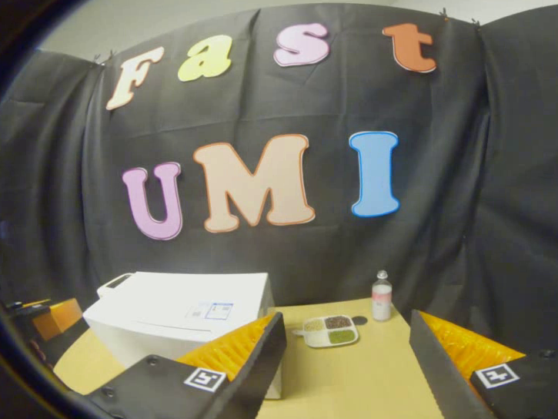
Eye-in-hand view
Estimate depth: pixel [252, 236]. Roughly is fine. Answer in a sentence. -> The camera is separated from pixel [252, 236] by 80 cm.
camera to the divided tray at [329, 331] distance pls
Roughly is fine. Answer in a sentence. -> Measured from the camera, the divided tray at [329, 331] is 65 cm away.
Depth of pixel [303, 55] from the viewer? Roughly is fine. Answer in a sentence. -> The z-distance from the camera to pixel [303, 55] is 73 cm.
Tell me: the small bottle at [381, 298] or pixel [320, 357], which is nearer the camera? Answer in a sentence. -> In the comparison between the small bottle at [381, 298] and pixel [320, 357], the closer to the camera is pixel [320, 357].
What is the distance between the divided tray at [329, 331] and the small bottle at [381, 298], measured point to point? Roughly is fine. Answer in a sentence. -> A string stretched from the divided tray at [329, 331] to the small bottle at [381, 298] would measure 20 cm.
Let me know the depth of pixel [340, 241]. Roughly is fine. Answer in a sentence. -> From the viewpoint of this photo, pixel [340, 241] is 79 cm away.
Estimate the distance from the camera to pixel [271, 206]. Roughly is fine. Answer in a sentence. -> Looking through the camera, pixel [271, 206] is about 79 cm away.
depth of pixel [332, 138]
Roughly is fine. Answer in a sentence. -> From the look of it, pixel [332, 138] is 74 cm from the camera.
